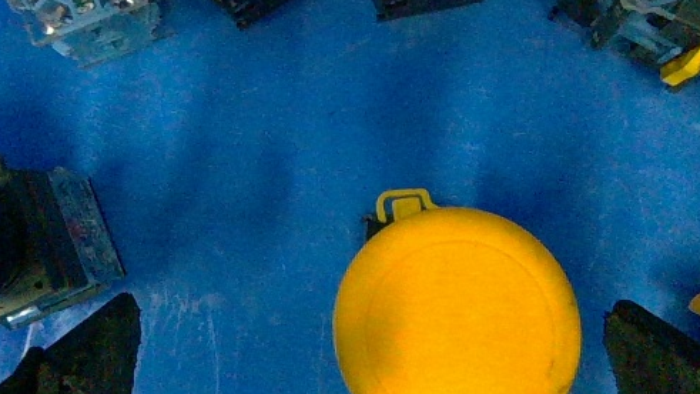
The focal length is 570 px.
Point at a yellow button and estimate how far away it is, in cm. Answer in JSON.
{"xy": [456, 321], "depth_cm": 8.6}
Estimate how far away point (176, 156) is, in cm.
16.9
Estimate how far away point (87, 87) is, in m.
0.173
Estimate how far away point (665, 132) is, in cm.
16.1
